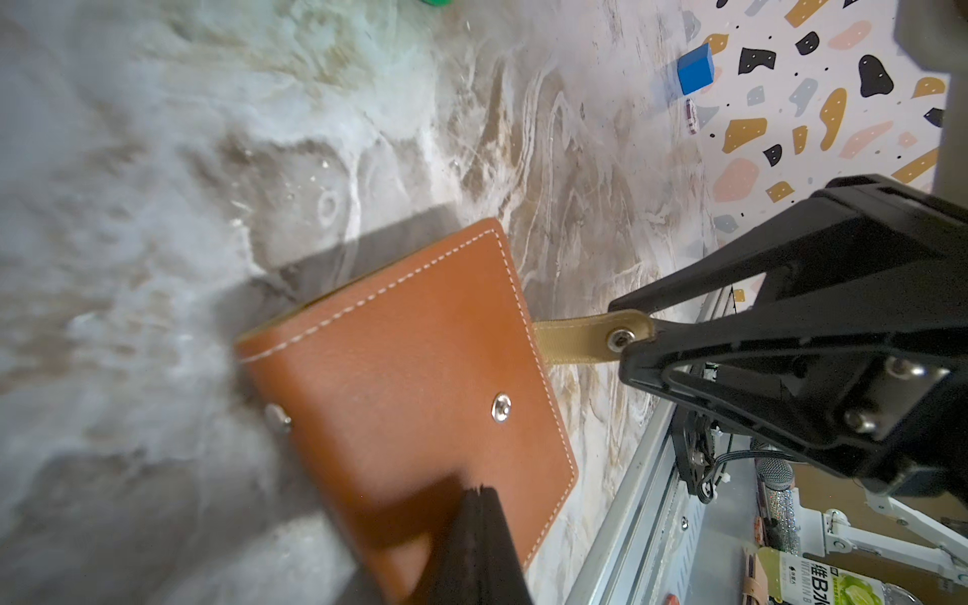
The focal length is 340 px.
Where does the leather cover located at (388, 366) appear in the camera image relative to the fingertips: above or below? above
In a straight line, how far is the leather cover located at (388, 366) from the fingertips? 4.7 cm
